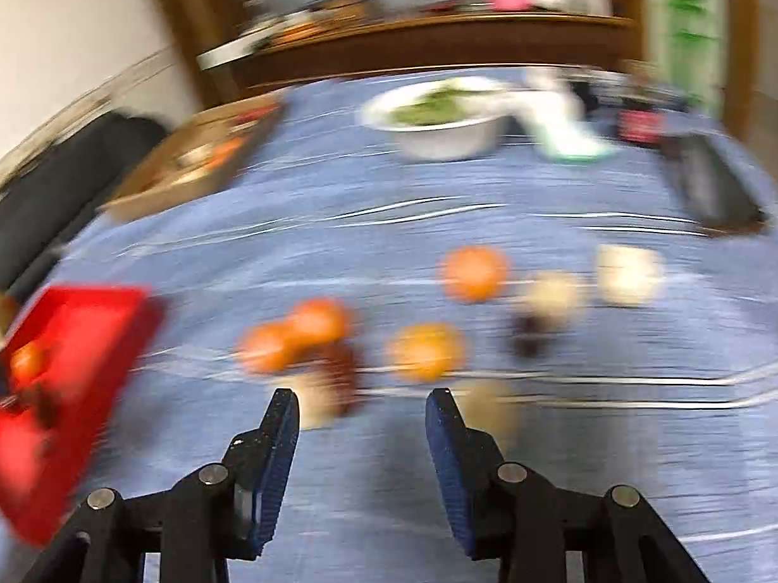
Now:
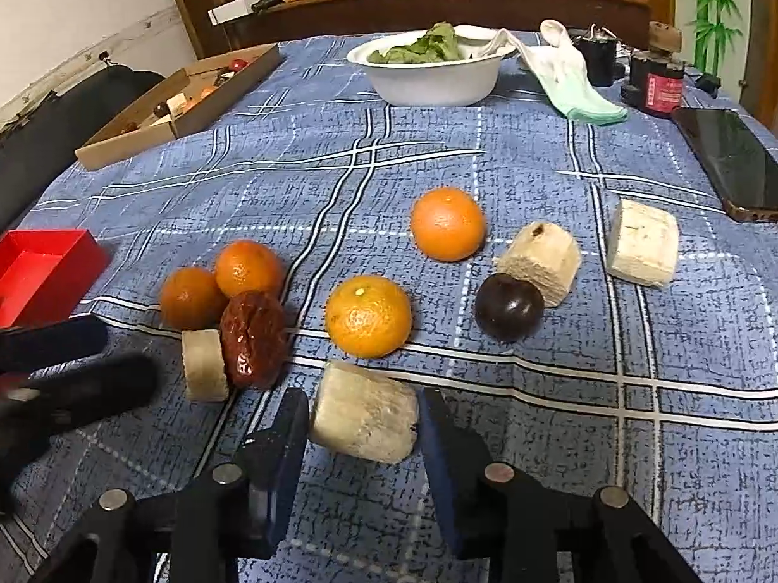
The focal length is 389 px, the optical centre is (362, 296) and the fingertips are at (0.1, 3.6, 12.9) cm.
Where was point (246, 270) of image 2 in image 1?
[321, 321]
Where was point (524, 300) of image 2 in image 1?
[540, 331]
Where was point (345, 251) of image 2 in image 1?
[386, 300]
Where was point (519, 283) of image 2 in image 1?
[535, 317]
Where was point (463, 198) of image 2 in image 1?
[483, 249]
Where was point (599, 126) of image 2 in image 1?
[590, 166]
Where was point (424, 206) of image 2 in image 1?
[454, 263]
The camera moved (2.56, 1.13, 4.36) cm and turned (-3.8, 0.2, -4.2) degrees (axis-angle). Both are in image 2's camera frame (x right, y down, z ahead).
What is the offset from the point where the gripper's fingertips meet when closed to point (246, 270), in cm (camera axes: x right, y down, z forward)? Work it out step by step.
Same point in image 1: (321, 321)
Lens distortion: small
With the camera's turn undone = (321, 321) rotated by (3.8, -0.2, 4.2) degrees = (319, 292)
Parallax in x = 319 - 246 = 73 px
Pixels from centre = 319 - 362 = -43 px
Depth = (focal length * move right - pixels from centre * move ahead) / parallax = (389 * 2.56 - (-43) * 4.36) / 73 = (995.84 - (-187.48)) / 73 = 1183.32 / 73 = 16.2 cm
Right of the camera ~ -5.0 cm
Down from the camera ~ -1.1 cm
From the fingertips = (right, down, depth) - fingertips = (-5.0, -1.1, 16.2) - (0.1, 3.6, 12.9) = (-5.1, -4.7, 3.3) cm
Between the fingers? no
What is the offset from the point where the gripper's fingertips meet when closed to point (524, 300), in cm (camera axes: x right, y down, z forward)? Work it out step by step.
Same point in image 1: (540, 331)
Lens distortion: too large to triangulate
Depth by eye ~ 13.3 cm
Right of the camera ~ 5.9 cm
Down from the camera ~ 0.1 cm
From the fingertips = (right, down, depth) - fingertips = (5.9, 0.1, 13.3) - (0.1, 3.6, 12.9) = (5.8, -3.5, 0.4) cm
Between the fingers? no
